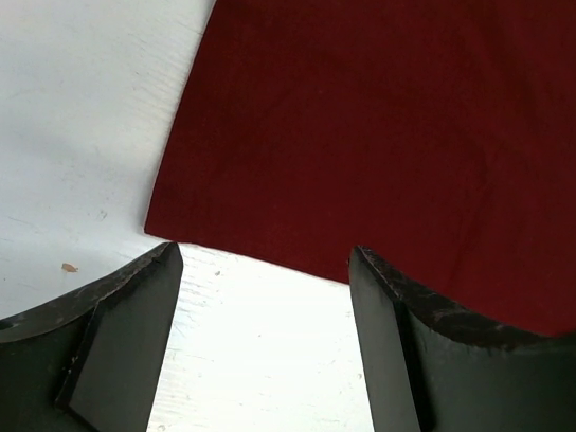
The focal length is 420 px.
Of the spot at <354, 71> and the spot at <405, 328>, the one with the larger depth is the spot at <354, 71>.
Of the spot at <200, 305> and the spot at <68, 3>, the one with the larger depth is the spot at <200, 305>.
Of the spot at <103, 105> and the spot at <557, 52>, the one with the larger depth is the spot at <557, 52>.
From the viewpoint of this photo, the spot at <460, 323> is 7.9 cm away.
